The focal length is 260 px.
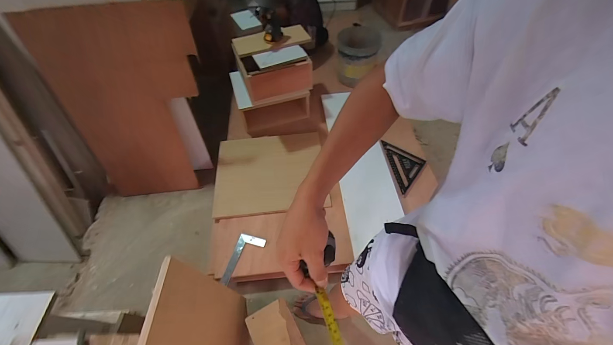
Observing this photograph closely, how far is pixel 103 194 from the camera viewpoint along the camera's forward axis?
169.5cm

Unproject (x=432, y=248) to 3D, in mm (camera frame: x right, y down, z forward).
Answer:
(183, 110, 378)

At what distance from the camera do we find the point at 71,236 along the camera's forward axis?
5.598 ft

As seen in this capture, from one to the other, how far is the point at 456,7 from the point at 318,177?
242 millimetres

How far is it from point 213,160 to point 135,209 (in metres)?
0.54

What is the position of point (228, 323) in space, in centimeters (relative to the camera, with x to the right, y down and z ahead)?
(-32.6, 63.1, 108.6)

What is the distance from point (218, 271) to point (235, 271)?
10.0cm

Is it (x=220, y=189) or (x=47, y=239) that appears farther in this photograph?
(x=47, y=239)

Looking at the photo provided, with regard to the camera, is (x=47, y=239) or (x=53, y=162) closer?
(x=53, y=162)

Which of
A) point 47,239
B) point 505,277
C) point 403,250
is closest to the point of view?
point 505,277

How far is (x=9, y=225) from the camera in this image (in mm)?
1783

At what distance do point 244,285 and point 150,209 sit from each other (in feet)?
2.50

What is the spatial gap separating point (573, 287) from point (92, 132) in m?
2.06

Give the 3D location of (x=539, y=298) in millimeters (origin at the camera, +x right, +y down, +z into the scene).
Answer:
(214, 115, 238)

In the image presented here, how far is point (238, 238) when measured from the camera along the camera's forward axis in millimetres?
1319

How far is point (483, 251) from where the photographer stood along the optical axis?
1.036ft

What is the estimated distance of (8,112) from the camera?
56.11 inches

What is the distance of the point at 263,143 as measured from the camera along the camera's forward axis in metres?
1.75

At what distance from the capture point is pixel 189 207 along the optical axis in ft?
5.22

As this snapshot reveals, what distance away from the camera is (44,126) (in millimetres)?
1524

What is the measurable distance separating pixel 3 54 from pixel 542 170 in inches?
83.00

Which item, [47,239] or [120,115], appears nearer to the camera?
[120,115]

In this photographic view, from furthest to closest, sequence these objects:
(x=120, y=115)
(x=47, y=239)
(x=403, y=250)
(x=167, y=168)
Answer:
(x=47, y=239) → (x=167, y=168) → (x=120, y=115) → (x=403, y=250)
